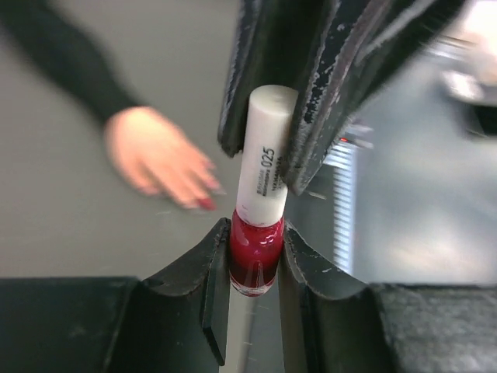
object length the white cap = 4.4 cm
the small polish bottle_width = 1.6 cm
the white cap width, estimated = 1.1 cm
the small polish bottle seen at (x=258, y=221)–the white cap seen at (x=261, y=198) distance = 1.1 cm
depth of the white cap = 9.2 cm
